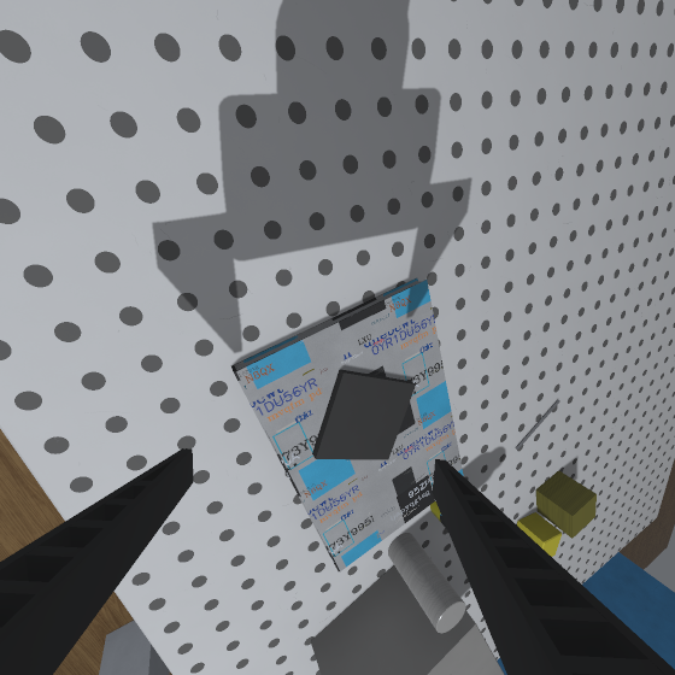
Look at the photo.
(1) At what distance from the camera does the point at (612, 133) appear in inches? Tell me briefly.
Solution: It's 11.9 in away.
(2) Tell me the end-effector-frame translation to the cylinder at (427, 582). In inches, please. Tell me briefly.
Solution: The move is 3.6 in right, 7.4 in down and 5.0 in forward.
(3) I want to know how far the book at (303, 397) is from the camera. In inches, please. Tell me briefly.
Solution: 8.8 in, roughly.
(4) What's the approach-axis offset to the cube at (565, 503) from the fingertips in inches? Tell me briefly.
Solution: That'd be 9.8 in.
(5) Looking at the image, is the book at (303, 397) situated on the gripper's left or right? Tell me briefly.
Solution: Going by the photo, left.
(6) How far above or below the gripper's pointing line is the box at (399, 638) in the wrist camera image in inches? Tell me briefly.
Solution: 9.5 in down.
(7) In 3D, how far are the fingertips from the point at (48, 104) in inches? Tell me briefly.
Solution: Looks like 7.9 in.
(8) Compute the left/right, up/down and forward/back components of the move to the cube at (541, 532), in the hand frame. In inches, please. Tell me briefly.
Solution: I'd say 10.9 in right, 9.5 in down and 9.9 in forward.
